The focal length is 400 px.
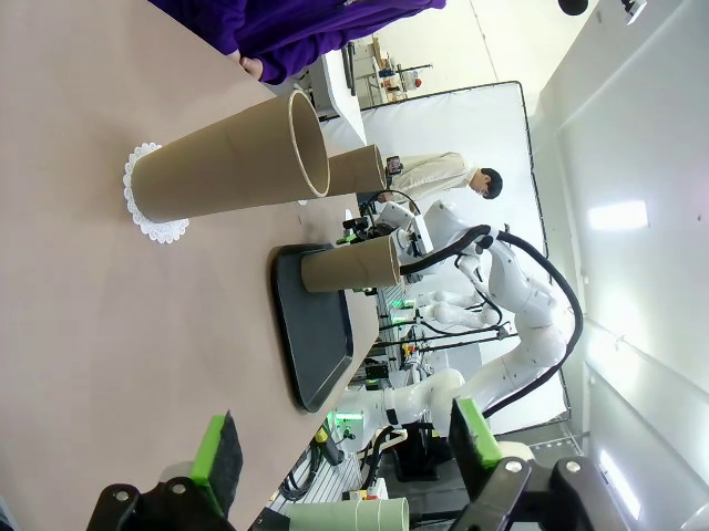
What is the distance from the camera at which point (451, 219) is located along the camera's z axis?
0.841m

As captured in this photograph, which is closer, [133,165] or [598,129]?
[133,165]

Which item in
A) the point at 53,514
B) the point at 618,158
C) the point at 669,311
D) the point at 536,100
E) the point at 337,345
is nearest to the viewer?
the point at 53,514

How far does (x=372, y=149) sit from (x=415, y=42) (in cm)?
499.0

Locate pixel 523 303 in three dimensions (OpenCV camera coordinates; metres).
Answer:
(0.380, 0.065, 0.813)

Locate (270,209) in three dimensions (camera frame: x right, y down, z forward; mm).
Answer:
(-118, -98, 602)

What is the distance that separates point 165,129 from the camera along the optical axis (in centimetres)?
35.7

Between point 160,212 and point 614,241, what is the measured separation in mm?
3378

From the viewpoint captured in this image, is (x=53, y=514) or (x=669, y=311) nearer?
(x=53, y=514)

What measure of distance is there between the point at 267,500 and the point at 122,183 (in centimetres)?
39.0

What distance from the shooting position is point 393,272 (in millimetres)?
632

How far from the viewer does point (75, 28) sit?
229mm

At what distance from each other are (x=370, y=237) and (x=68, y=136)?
58.7 centimetres

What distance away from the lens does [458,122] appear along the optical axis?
3.435m

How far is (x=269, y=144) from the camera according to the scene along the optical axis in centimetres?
26.0

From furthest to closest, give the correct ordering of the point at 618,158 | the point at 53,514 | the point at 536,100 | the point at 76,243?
the point at 536,100
the point at 618,158
the point at 76,243
the point at 53,514

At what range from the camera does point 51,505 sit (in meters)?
0.169

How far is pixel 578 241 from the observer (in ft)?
11.643

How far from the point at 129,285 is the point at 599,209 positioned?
356.5 centimetres

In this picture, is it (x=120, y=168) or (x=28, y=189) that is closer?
(x=28, y=189)

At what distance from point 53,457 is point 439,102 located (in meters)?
3.807

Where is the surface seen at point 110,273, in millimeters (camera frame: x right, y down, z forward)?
(-182, 0, 271)

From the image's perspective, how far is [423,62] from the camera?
184.51 inches
